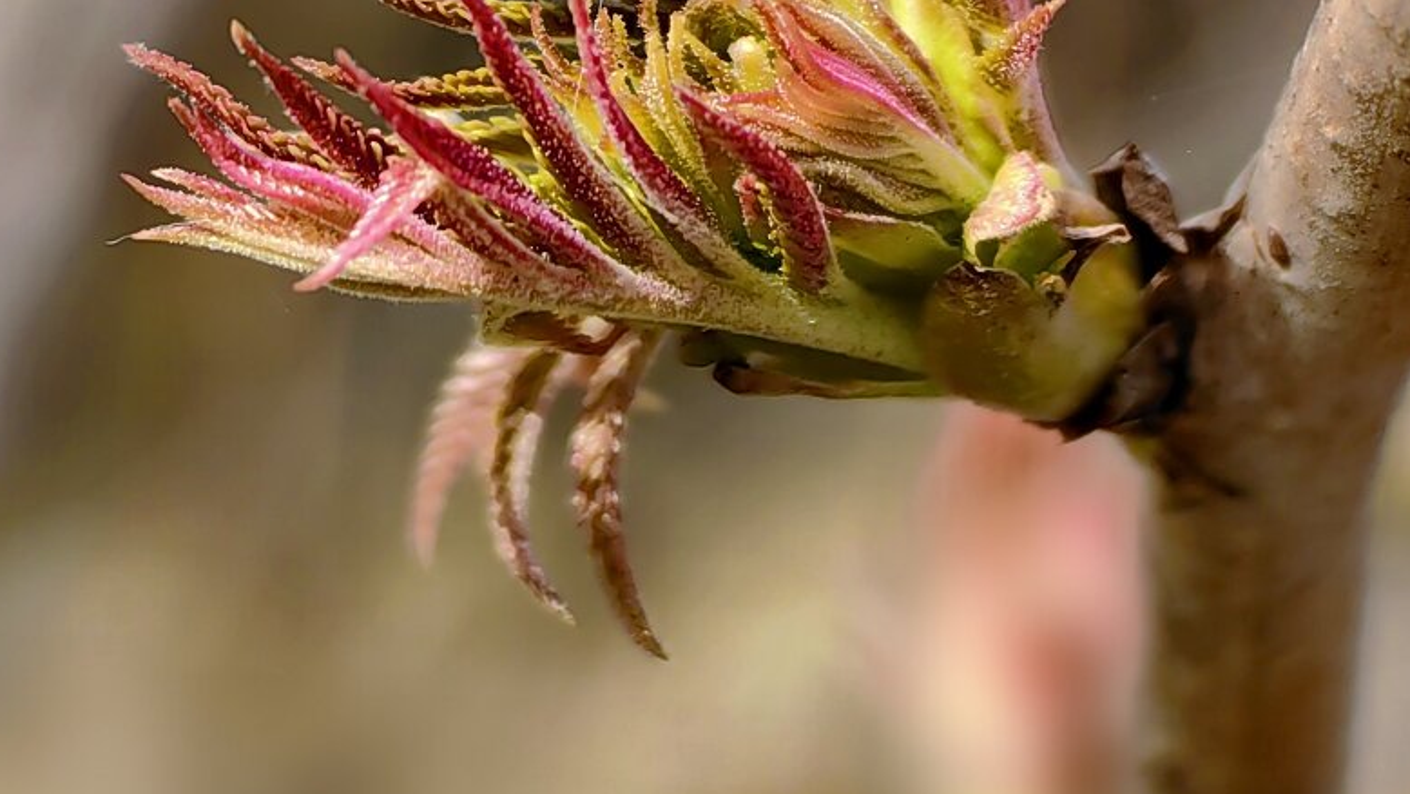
1. What's the range from the camera to the unfurling bud near (689, 142), in inches? Roughly is fine.
4 inches.
2. The surface at (988, 363) is how far from the camera?
(A) 4 inches (B) 7 inches
(A) 4 inches
3. what depth is the surface at (684, 251) at
(A) 4 inches (B) 2 inches (C) 5 inches (D) 3 inches
(A) 4 inches
4. Distance of the surface at (276, 203) from the lens?
(A) 5 inches (B) 4 inches
(B) 4 inches
5. Could you estimate how far the surface at (702, 243) is from the camera?
(A) 4 inches (B) 5 inches
(A) 4 inches
